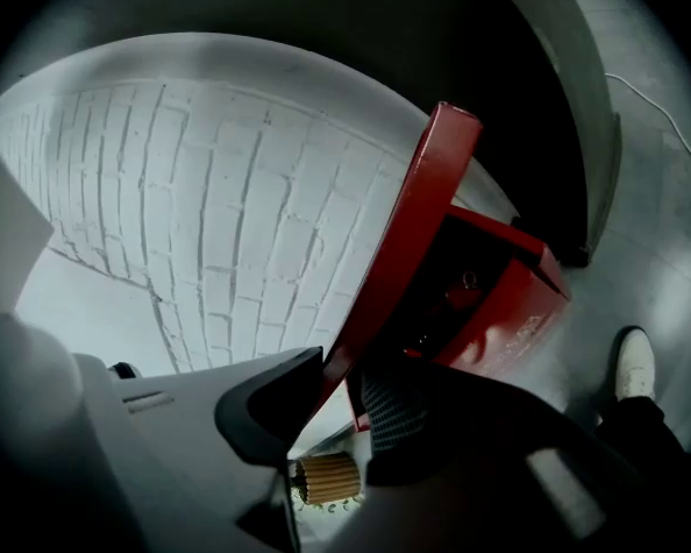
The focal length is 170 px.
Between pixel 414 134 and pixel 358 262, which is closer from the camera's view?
pixel 414 134

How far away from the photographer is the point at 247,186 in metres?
0.22

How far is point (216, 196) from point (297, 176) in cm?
12.9

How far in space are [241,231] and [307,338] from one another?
29.5 cm

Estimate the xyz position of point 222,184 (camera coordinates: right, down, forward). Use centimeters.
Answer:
(-18.4, -13.5, 21.2)

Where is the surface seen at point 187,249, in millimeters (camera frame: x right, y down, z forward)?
(-277, -43, 246)

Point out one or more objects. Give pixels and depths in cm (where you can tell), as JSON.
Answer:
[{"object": "lid", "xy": [412, 240]}, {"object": "white brick wall", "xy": [206, 203], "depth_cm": 21.8}]

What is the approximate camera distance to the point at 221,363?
16.55 inches

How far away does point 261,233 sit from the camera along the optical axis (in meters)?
0.27

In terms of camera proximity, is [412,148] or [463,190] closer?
[412,148]

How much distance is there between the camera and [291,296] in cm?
34.8

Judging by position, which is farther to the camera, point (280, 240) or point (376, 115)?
point (280, 240)

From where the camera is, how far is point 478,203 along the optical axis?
0.31 metres

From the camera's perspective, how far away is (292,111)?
179 mm

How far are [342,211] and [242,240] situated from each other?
0.17 metres

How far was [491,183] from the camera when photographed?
0.934ft

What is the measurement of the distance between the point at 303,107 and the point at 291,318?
1.272 feet

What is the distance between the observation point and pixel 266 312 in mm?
356
